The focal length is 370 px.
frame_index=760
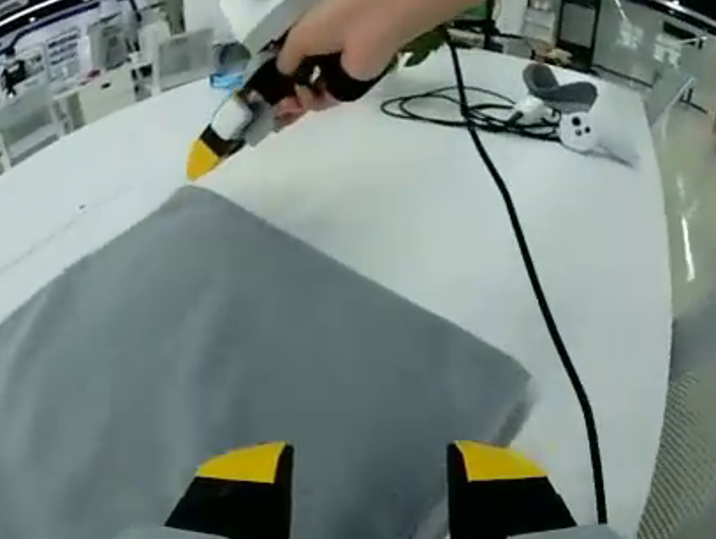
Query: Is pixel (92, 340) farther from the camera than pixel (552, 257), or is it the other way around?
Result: Pixel (552, 257).
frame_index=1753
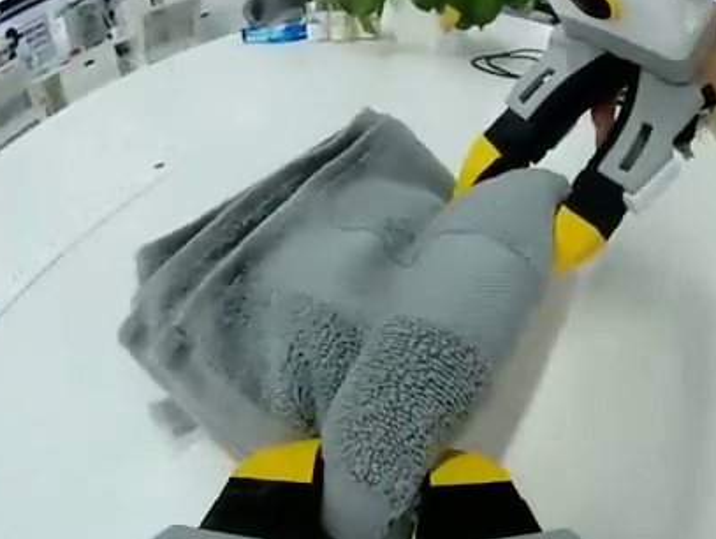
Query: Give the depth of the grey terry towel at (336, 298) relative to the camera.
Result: 5.3 inches.
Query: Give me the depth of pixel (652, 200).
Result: 4.8 inches.
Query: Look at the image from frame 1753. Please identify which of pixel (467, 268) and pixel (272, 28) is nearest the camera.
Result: Pixel (467, 268).
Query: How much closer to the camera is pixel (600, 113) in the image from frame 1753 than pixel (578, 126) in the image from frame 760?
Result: 11.7 inches.
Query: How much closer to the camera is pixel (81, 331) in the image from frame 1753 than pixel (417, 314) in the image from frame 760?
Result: 2.5 inches.
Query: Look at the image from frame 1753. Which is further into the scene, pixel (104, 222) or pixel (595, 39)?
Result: Pixel (104, 222).
